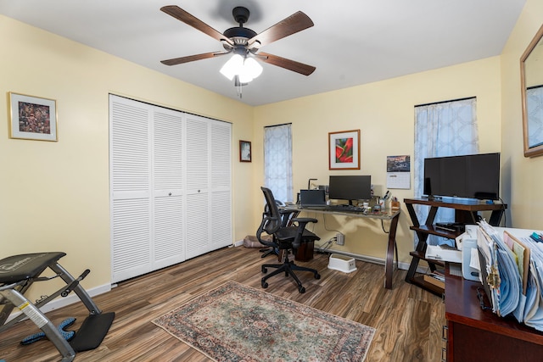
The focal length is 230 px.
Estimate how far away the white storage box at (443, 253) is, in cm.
132.9
